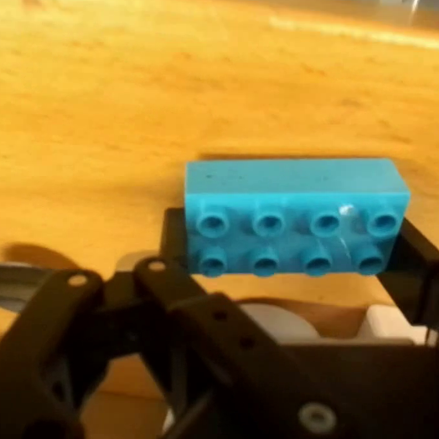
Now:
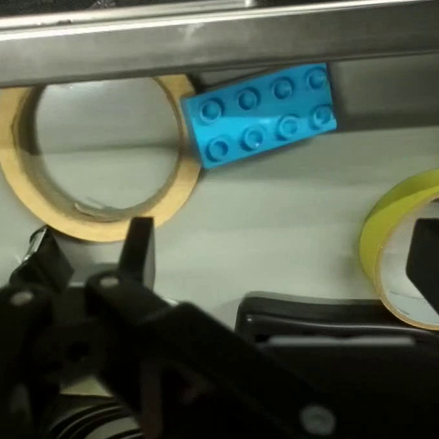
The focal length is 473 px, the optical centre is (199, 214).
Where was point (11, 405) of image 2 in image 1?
on the gripper
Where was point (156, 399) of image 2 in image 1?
on the gripper
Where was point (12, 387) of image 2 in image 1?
on the gripper
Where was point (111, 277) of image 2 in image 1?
on the gripper
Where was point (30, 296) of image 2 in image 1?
on the gripper
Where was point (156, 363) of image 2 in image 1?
on the gripper
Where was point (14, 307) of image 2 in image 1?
on the gripper
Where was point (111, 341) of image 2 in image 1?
on the gripper
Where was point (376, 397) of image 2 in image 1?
on the gripper
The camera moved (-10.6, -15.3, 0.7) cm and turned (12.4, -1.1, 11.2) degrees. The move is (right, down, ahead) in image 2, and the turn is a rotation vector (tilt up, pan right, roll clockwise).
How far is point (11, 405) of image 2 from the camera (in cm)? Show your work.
Same point in image 1: it moves with the camera, so can't triangulate
Depth by eye ≈ 7.7 cm
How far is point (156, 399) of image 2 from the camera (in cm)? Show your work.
Same point in image 1: it moves with the camera, so can't triangulate
Depth by eye ≈ 10.0 cm
